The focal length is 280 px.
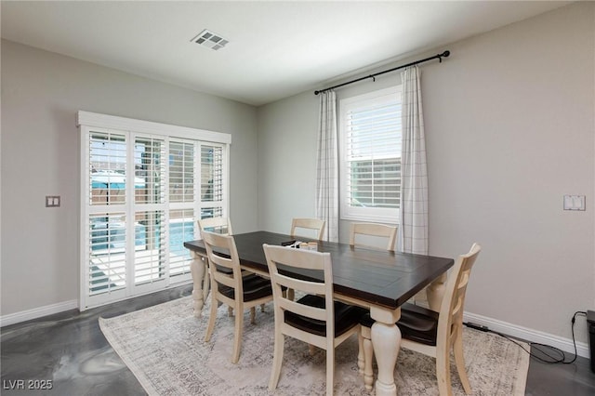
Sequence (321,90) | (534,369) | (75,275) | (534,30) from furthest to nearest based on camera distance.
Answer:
(321,90), (75,275), (534,30), (534,369)

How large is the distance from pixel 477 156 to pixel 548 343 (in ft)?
5.25

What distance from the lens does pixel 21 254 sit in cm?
268

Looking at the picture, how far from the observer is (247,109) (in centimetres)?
460

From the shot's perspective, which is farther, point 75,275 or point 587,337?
point 75,275

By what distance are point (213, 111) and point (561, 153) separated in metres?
3.98

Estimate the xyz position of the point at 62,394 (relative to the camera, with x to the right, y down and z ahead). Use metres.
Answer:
(-1.43, 1.20, 1.68)

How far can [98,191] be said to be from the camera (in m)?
3.03

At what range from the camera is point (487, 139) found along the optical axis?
2.46 m

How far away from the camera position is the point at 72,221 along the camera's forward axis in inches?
116

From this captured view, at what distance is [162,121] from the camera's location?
359 centimetres

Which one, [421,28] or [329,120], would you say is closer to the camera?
[421,28]

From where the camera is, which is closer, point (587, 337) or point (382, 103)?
point (587, 337)

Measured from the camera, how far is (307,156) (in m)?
3.97

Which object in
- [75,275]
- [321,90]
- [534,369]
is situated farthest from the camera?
[321,90]

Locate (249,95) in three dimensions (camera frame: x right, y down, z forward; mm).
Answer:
(-718, -1541, 4145)

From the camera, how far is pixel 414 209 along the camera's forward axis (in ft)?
8.98

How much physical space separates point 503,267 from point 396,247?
0.93m

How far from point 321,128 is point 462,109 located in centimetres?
159

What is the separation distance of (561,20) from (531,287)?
211cm

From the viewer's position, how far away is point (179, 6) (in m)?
2.12

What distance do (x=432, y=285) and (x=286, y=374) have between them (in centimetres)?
116

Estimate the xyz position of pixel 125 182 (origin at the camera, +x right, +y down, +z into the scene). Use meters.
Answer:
(-1.99, -0.18, 3.21)
